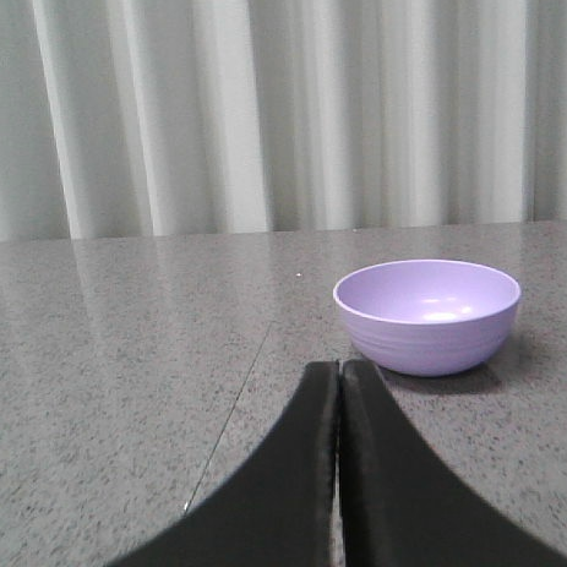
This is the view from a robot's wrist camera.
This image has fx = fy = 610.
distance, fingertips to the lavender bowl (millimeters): 263
